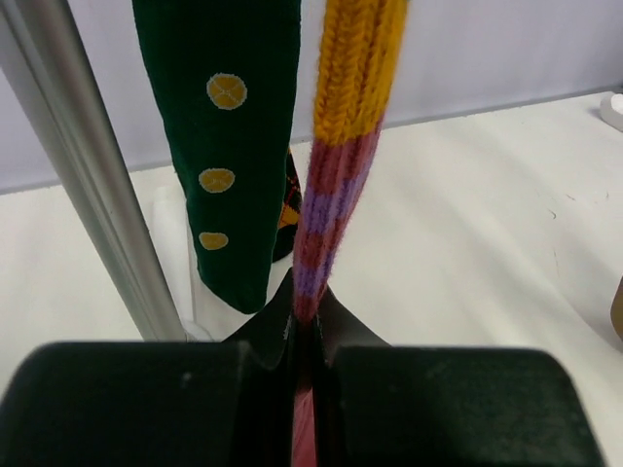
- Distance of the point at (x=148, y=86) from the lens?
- 400 mm, roughly.
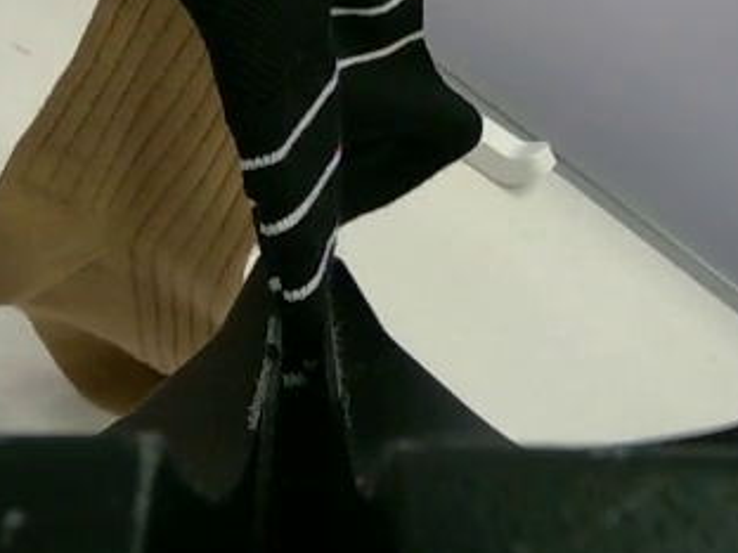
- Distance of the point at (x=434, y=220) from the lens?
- 520 mm, roughly.
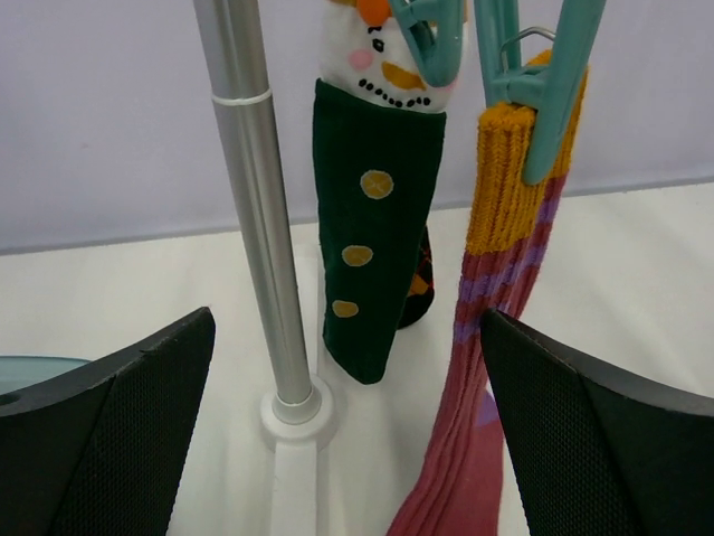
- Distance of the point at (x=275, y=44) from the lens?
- 418 mm, roughly.
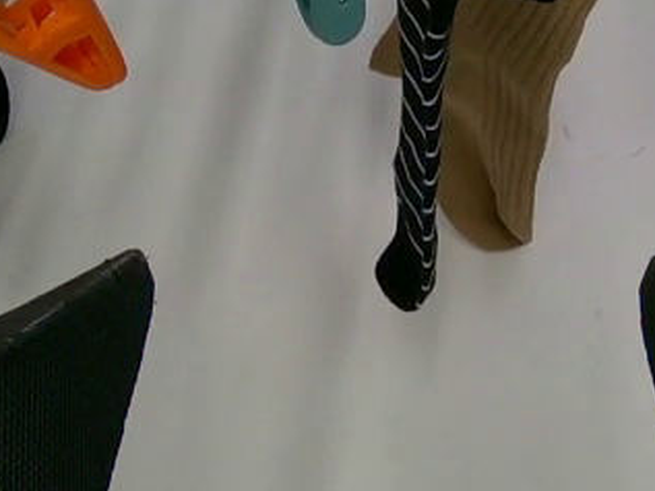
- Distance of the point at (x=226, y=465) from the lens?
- 405 mm, roughly.
